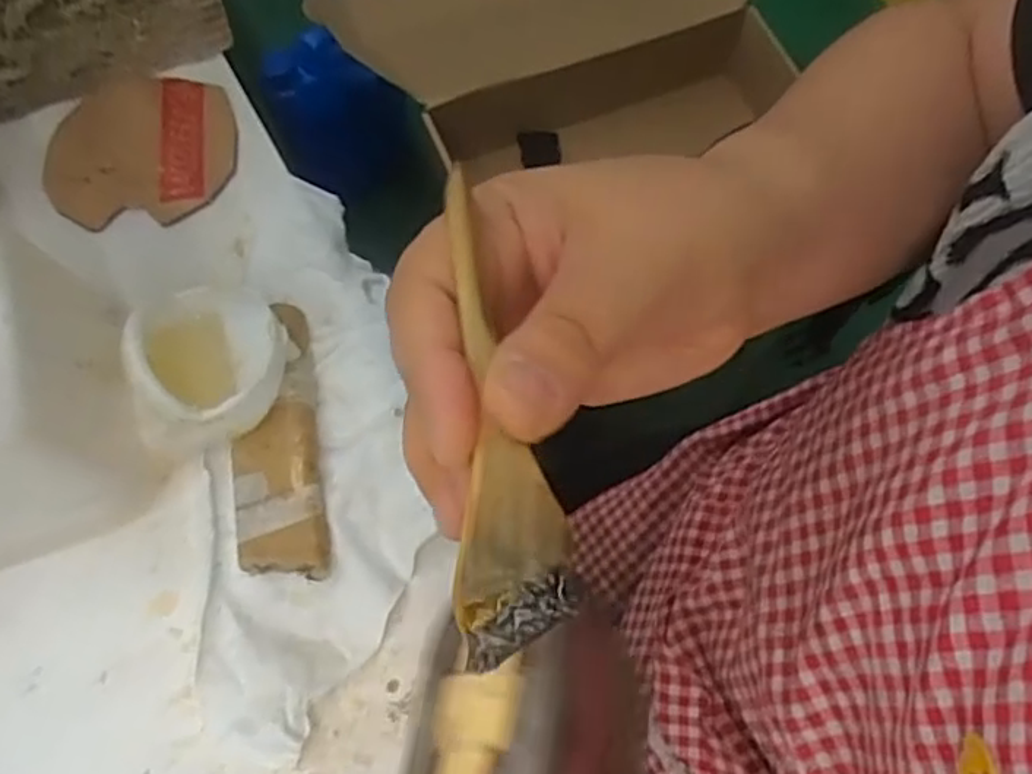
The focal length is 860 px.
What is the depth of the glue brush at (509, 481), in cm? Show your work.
Opposite edges: (464, 176), (477, 674)
Actual span parallel to the image plane ≈ 11.3 cm
Span in the image = √((477 - 464)² + (674 - 176)²) = 498 px
Depth = focal length · actual span / span in the image = 860 · 11.3 / 498 = 19.5 cm
